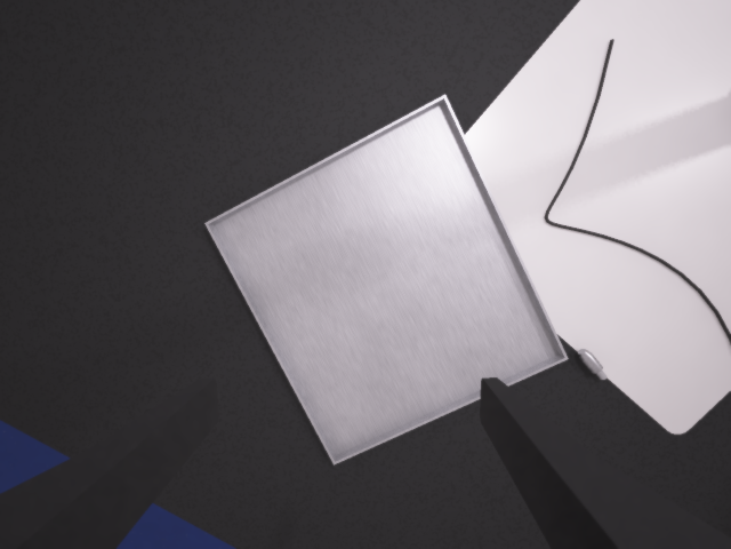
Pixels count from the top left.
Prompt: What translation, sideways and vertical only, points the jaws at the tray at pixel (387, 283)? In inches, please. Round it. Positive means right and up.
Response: 1, 0

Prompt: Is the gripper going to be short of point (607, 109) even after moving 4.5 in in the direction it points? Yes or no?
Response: yes

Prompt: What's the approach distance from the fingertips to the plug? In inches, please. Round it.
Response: 9

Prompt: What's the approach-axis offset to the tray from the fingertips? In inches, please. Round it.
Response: 10

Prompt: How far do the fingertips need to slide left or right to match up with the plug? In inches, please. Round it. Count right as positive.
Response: 10

